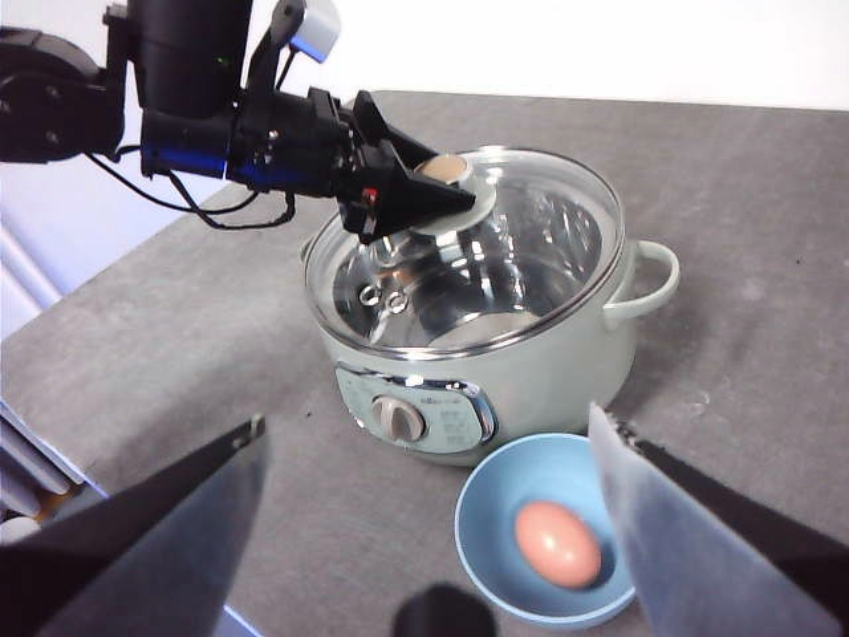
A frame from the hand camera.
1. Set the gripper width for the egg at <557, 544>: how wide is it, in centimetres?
4.0 cm
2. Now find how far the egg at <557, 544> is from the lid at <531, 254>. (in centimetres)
24.9 cm
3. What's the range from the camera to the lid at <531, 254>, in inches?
20.3 in
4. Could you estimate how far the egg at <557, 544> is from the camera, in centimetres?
35.6 cm
